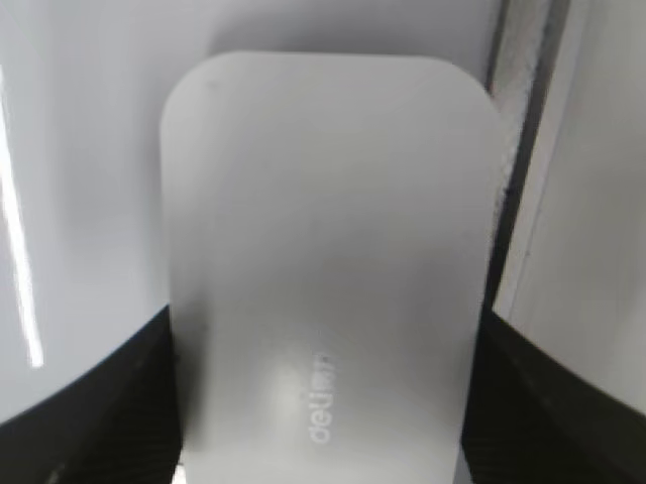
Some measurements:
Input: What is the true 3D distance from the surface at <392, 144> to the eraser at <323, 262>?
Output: 0.025 meters
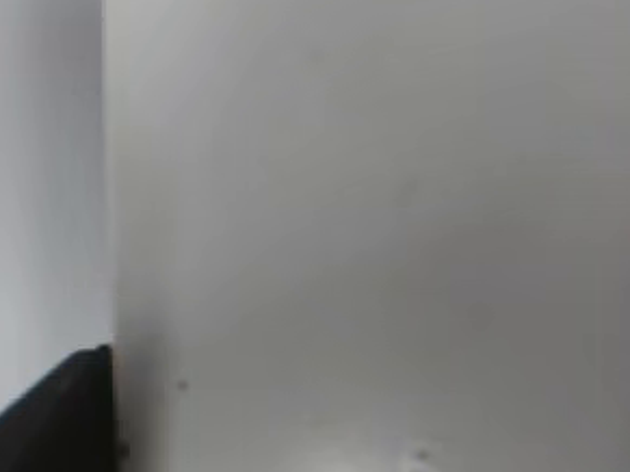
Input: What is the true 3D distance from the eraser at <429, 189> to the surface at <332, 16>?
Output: 0.018 meters
